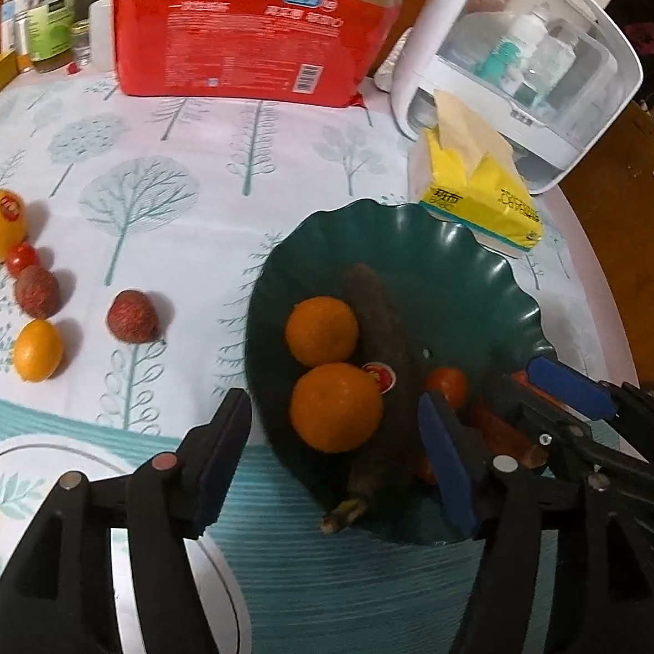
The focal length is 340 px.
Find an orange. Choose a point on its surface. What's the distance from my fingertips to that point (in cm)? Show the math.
Where the fingertips would meet: at (329, 398), depth ≈ 13.1 cm
Orange: at (337, 405), depth ≈ 15.3 cm
Forward = object depth − fingertip depth = 15.3 − 13.1 = 2.2 cm
Right of the fingertips ≈ 0.3 cm
Down from the fingertips ≈ 0.9 cm
Total distance = √(forward² + right² + down²) = √(2.2² + 0.3² + 0.9²) = 2.4 cm
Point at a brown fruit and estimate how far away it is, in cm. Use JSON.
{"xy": [131, 320], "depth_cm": 15.8}
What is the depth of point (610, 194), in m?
1.288
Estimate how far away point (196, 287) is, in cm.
20.4
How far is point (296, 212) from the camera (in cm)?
25.8
